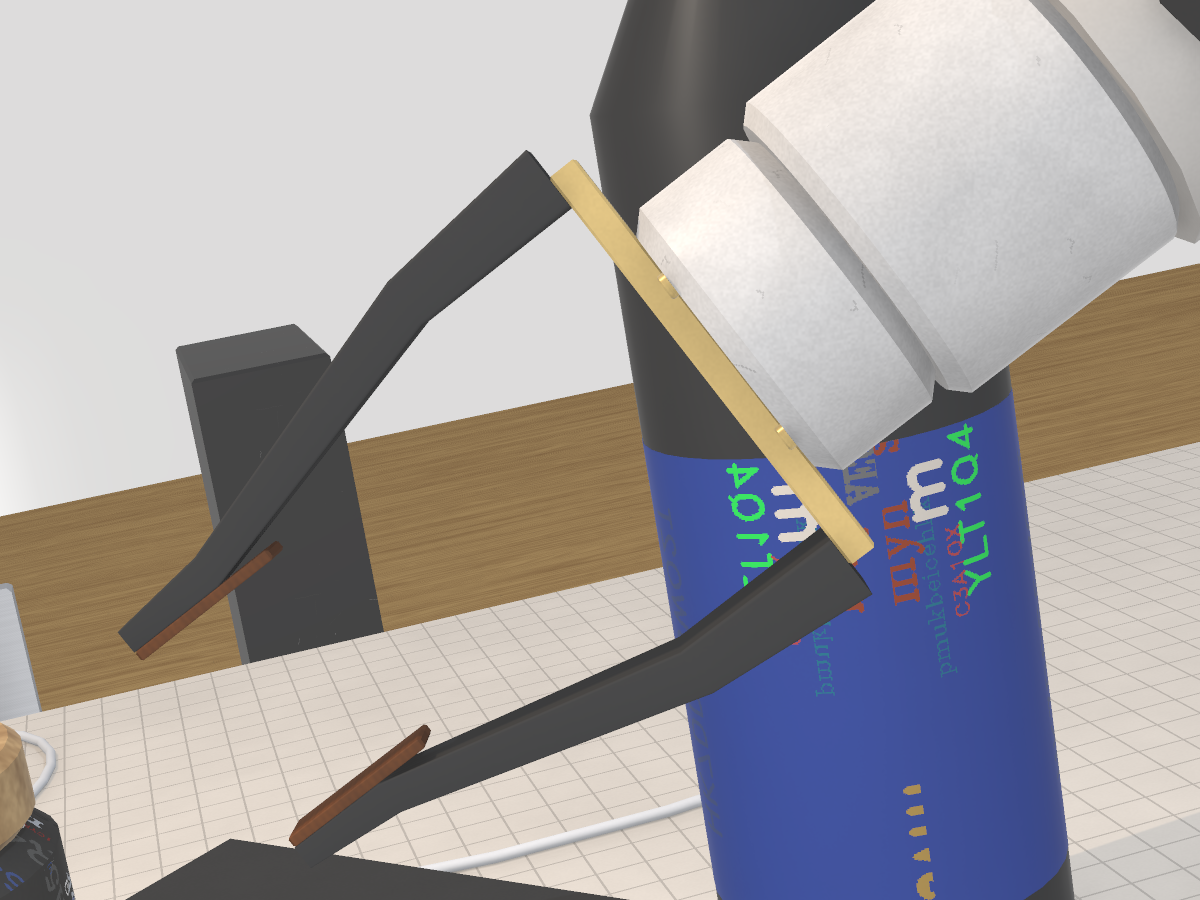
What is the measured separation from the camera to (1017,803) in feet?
1.519

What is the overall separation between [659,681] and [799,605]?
0.030m

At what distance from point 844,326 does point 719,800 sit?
0.170 meters

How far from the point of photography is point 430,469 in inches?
174.05

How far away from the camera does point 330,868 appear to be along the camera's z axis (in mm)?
585

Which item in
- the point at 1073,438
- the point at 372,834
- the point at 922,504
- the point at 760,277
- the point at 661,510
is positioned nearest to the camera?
the point at 760,277

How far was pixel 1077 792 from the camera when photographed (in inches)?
24.30

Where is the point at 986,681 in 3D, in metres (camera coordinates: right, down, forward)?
(0.087, 0.052, 0.454)

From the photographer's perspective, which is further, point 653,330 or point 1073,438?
point 1073,438

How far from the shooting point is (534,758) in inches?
14.93

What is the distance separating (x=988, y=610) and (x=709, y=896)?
175 millimetres

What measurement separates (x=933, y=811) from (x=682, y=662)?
0.106 metres

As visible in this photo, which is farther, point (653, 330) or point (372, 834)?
point (372, 834)

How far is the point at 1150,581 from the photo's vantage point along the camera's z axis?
2.639ft

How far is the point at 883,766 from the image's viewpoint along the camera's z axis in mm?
450

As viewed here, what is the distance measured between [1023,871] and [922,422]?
11.1 centimetres

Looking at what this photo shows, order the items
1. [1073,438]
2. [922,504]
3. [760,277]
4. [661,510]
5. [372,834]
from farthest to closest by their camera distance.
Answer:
[1073,438], [372,834], [661,510], [922,504], [760,277]

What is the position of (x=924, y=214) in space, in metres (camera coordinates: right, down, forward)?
(0.055, -0.040, 0.338)

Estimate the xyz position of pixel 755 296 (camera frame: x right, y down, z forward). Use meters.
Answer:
(0.027, -0.026, 0.344)

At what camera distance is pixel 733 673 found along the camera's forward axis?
1.232ft

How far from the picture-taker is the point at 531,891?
0.547 metres

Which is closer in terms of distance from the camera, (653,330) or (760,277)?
(760,277)

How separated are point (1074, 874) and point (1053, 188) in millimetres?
284
